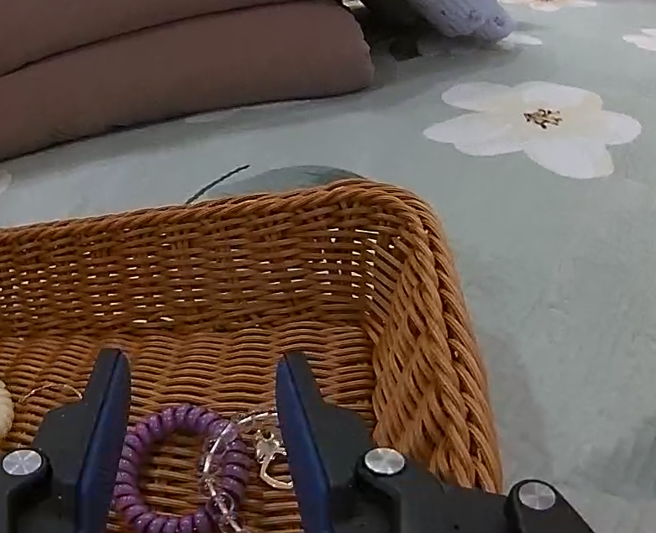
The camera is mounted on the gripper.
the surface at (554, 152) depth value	36 cm
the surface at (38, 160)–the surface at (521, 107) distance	51 cm
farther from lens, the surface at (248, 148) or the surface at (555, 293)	the surface at (248, 148)
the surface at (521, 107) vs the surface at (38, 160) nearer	the surface at (521, 107)
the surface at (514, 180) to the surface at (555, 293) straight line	11 cm
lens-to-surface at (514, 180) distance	34 cm
